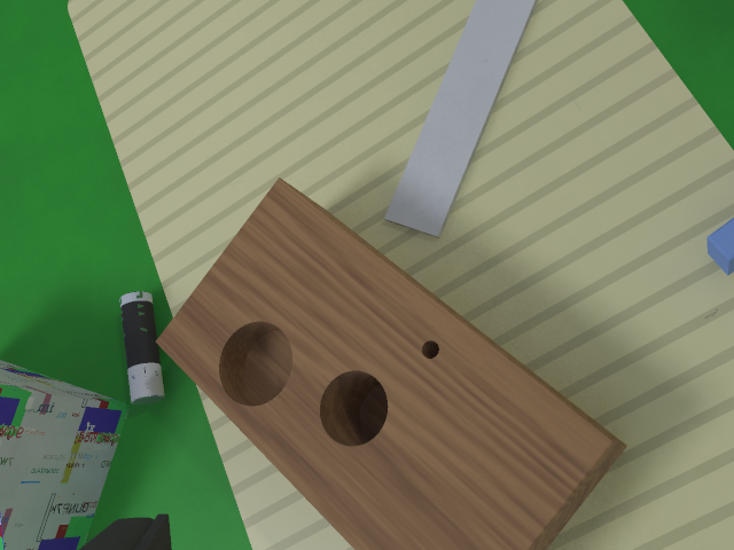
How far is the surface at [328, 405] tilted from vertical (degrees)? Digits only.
0
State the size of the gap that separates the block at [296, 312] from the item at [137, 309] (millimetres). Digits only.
24
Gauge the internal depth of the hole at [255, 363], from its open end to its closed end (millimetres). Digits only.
17
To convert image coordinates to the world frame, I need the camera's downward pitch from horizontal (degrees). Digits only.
62
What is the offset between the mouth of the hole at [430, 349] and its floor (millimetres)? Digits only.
12
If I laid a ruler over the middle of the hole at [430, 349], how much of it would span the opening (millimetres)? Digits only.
6
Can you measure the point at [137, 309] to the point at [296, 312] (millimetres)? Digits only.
103
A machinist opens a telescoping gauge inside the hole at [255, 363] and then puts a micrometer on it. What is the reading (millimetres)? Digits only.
32
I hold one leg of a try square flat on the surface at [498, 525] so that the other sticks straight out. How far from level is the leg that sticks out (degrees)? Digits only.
90
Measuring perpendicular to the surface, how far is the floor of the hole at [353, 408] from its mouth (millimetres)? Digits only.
34
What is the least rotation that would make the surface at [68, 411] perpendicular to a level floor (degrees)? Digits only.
0
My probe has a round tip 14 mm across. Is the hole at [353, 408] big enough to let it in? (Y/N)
Y
